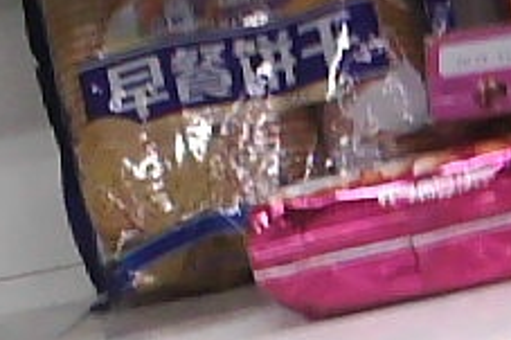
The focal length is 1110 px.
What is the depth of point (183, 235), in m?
0.503
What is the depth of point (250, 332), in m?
0.373
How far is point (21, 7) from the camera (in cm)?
58.9
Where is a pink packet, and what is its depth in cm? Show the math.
Location: (485, 215)
Edge pixels: (432, 156), (460, 286)
Size in pixels = sqrt((460 - 432)^2 + (286 - 156)^2) = 133 px
Real size ≈ 4.2 cm
Depth = focal length * real size / size in pixels = 1110 * 4.2 / 133 = 35.1 cm
